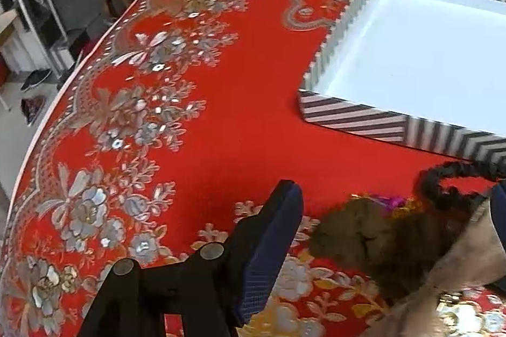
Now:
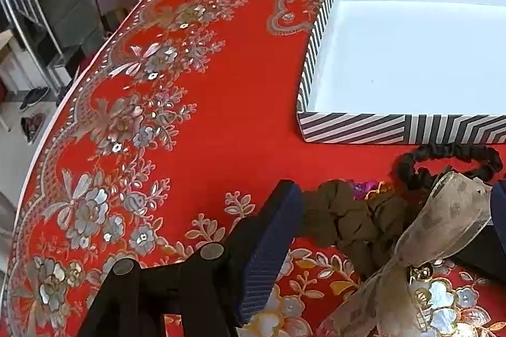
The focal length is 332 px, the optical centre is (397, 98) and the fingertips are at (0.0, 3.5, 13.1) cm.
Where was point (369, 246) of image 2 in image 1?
[397, 269]
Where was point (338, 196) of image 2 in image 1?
[369, 218]
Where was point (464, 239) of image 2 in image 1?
[503, 266]
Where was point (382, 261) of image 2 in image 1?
[411, 285]
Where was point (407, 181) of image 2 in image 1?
[435, 199]
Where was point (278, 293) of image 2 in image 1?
[294, 313]
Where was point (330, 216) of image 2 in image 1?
[356, 236]
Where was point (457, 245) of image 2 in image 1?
[496, 272]
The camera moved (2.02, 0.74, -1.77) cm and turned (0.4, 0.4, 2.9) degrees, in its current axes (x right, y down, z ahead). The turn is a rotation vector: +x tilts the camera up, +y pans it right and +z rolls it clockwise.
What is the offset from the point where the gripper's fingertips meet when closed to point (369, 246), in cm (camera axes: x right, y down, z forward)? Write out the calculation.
In image 1: (397, 269)
Lens distortion: too large to triangulate
Depth by eye ≈ 17.8 cm
Right of the camera ≈ -1.7 cm
Down from the camera ≈ 8.6 cm
Offset = (right, down, depth) - fingertips = (-1.7, 8.6, 17.8) - (0.0, 3.5, 13.1) = (-1.7, 5.1, 4.7) cm
Would the fingertips close on that exact spot? no
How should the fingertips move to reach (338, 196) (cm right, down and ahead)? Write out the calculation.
In image 1: (369, 218)
Lens distortion: small
With the camera's turn undone = (369, 218) rotated by (-0.4, -0.4, -2.9) degrees = (373, 222)
Disparity in x = 373 - 338 = 35 px
Pixels from centre = 373 - 397 = -24 px
Depth = (focal length × move right - pixels from centre × move ahead) / disparity = (332 × 2.02 - (-24) × (-1.77)) / 35 = (670.64 - 42.48) / 35 = 628.16 / 35 = 17.9 cm
Right of the camera ≈ -3.3 cm
Down from the camera ≈ 5.5 cm
Offset = (right, down, depth) - fingertips = (-3.3, 5.5, 17.9) - (0.0, 3.5, 13.1) = (-3.3, 2.0, 4.8) cm
Would the fingertips close on that exact spot? no
